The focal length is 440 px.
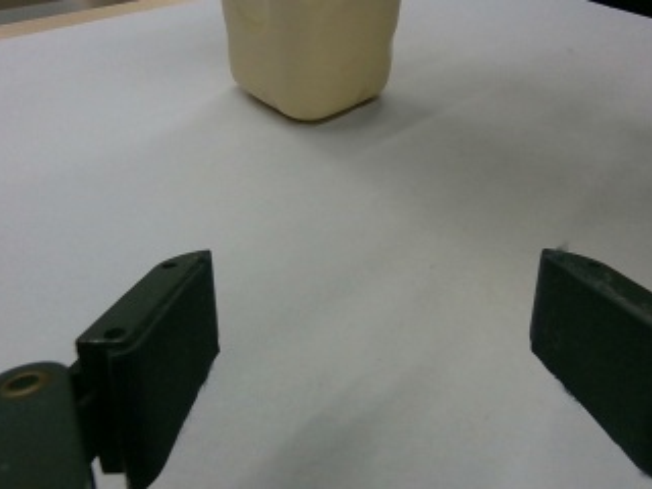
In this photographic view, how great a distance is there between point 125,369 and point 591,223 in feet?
0.735

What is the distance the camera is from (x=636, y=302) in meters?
0.072

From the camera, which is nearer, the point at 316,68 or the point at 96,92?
the point at 316,68

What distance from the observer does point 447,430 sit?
141 millimetres

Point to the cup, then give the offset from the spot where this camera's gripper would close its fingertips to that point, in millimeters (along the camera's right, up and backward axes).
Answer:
(312, 53), offset (-20, 106, -116)

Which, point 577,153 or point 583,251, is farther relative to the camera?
point 577,153

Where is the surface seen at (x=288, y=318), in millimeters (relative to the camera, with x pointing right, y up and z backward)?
(-14, -28, -169)

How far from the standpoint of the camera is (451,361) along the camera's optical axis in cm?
15.8

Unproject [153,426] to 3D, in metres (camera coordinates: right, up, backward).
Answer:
(-0.027, -0.028, -0.069)

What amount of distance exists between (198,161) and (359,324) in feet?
0.427

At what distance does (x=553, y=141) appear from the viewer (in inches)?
10.62

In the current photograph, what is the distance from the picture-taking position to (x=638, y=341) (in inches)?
2.75

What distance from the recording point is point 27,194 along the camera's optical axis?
0.702 feet

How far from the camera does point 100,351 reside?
0.212 ft

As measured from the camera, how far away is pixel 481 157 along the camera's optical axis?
0.253m

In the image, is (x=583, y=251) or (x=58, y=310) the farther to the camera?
(x=583, y=251)

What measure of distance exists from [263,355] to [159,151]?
0.142 m
